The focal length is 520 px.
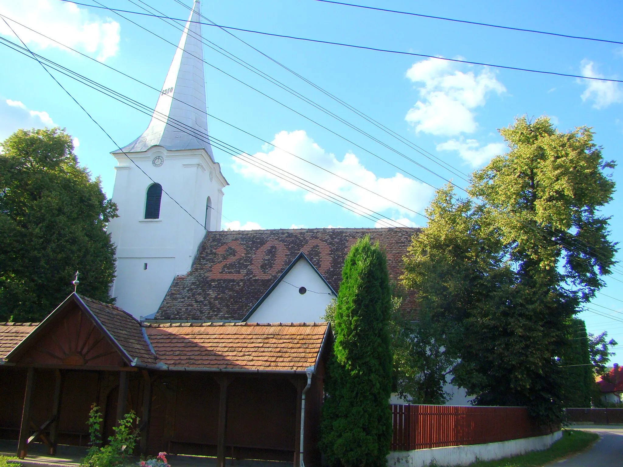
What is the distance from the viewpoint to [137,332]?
1357cm

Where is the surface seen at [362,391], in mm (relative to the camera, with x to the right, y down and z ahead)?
(1172, 3650, 12055)

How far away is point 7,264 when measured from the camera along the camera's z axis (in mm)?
21078

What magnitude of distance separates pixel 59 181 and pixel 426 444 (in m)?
18.8

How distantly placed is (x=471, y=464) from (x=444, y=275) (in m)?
7.05

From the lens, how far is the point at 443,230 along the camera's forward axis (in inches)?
830

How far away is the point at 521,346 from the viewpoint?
59.6ft

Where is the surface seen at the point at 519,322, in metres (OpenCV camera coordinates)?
(7.31, 3.13, 18.30)

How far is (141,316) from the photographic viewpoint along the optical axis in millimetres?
25016

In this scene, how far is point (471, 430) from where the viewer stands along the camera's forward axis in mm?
15711

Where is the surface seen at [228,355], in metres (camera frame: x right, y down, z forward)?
(-2.00, 2.95, 12.57)

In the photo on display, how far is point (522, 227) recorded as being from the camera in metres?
20.6

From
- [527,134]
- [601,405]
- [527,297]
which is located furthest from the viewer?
[601,405]

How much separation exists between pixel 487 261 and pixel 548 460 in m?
7.21

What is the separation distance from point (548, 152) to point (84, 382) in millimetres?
18615

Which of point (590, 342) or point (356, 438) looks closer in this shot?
point (356, 438)

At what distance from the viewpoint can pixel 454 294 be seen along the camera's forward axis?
19.2 meters

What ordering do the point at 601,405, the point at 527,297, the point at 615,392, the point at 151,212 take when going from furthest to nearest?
the point at 615,392
the point at 601,405
the point at 151,212
the point at 527,297

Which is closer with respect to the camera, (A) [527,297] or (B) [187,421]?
(B) [187,421]

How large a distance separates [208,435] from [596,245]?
16294 mm

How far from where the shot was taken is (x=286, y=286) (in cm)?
2156

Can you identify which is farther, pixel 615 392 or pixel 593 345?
pixel 615 392

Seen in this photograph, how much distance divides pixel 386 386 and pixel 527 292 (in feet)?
28.9
